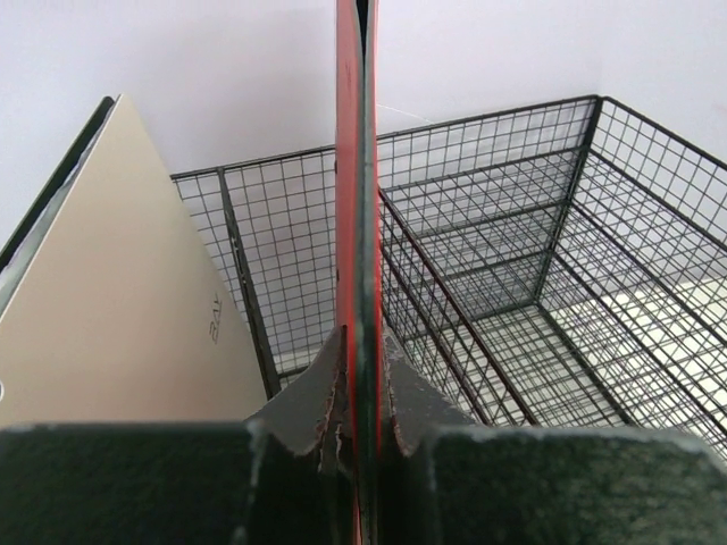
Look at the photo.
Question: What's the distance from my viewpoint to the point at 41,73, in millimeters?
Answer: 299 millimeters from the camera.

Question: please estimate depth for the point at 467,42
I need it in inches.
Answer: Roughly 13 inches.

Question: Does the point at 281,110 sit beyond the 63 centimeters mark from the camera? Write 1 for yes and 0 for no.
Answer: 0

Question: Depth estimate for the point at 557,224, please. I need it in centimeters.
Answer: The point at 557,224 sits about 49 centimeters away.

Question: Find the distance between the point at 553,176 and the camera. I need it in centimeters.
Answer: It's 44 centimeters away.

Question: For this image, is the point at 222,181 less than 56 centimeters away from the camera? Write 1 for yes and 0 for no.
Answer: 1

